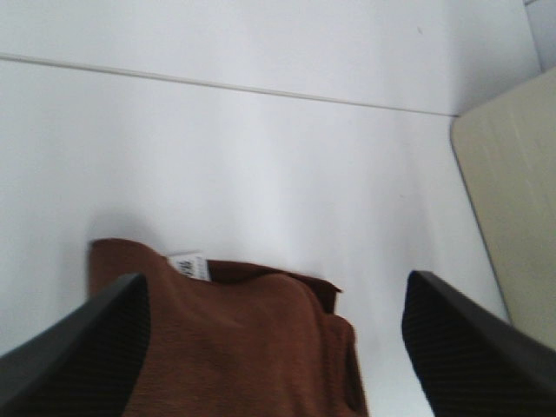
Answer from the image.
The small white tag at pixel column 189, row 266 is how far from the camera? (Unit: millimeters) Just the number.
=> 268
Where along the depth axis is the surface at column 440, row 313, counting from the camera? (Unit: millimeters) Just the number.
=> 99
In this picture, how far from the camera is the surface at column 99, row 300? (Unit: millimeters) Just the number.
=> 98
Tell me whether the surface at column 275, row 62 is closer to the camera than the surface at column 499, row 210. Yes or no?
=> Yes.
Which of the surface at column 518, row 22 and the surface at column 360, row 16 is at the greater distance from the camera?
=> surface at column 518, row 22
Let me know the depth of the surface at column 25, row 111. (Unit: millimeters) Just the number.
=> 238
